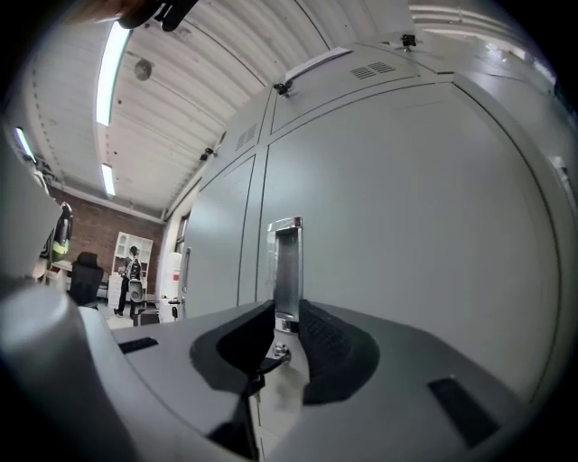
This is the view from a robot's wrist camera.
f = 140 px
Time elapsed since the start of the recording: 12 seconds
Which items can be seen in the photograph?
Gripper, grey cabinet, handle, ceiling lights, office chair, person, shelves
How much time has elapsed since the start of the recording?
12 seconds
Is the spot at pixel (326,239) in excess of 6.2 cm from the lens? Return JSON.
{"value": true}
What depth would a depth sensor at the camera report for the spot at pixel (277,292) in centimeters? Return JSON.
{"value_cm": 12.5}
Let me know the depth of the handle near (286,262). Measure in centimeters. Return JSON.
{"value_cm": 12.8}
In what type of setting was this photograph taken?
An indoor workspace or office
need distance the spot at pixel (277,292) to the handle near (286,262)
Measure in centimeters. Return JSON.
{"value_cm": 3.1}
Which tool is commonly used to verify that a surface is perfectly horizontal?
A spirit level
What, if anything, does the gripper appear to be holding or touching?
The gripper's fingers appear to be at the lower end of a metallic handle.
